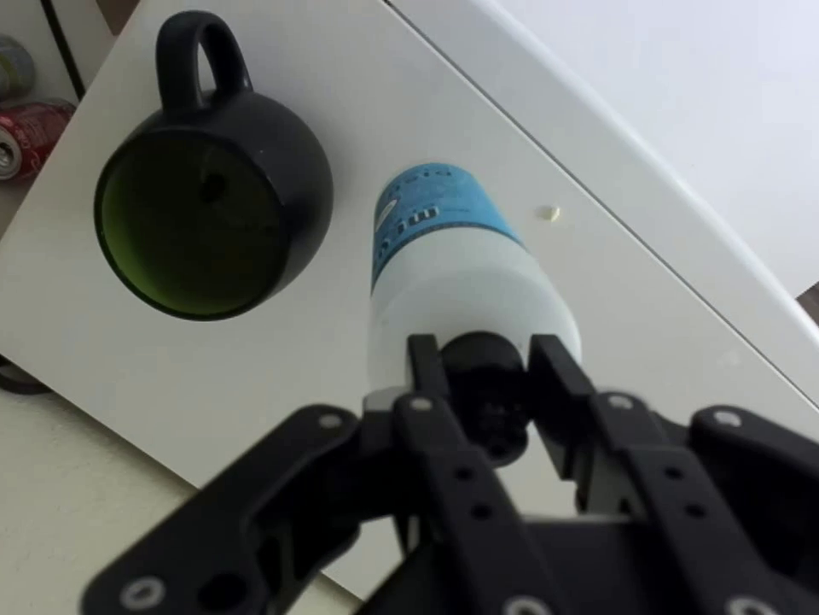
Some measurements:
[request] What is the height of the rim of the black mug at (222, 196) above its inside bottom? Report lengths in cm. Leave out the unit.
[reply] 9.8
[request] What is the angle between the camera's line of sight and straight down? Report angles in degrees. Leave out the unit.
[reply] 26
